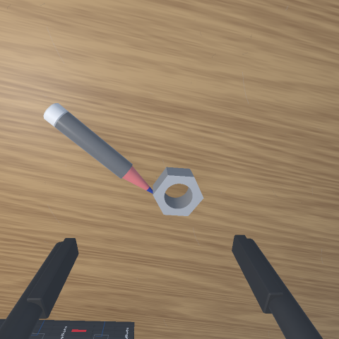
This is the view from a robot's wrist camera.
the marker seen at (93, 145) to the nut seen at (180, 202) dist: 9 cm
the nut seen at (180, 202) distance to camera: 18 cm
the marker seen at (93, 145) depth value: 14 cm
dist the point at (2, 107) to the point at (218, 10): 18 cm
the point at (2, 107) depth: 14 cm
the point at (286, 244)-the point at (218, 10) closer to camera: the point at (218, 10)
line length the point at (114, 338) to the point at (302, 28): 36 cm
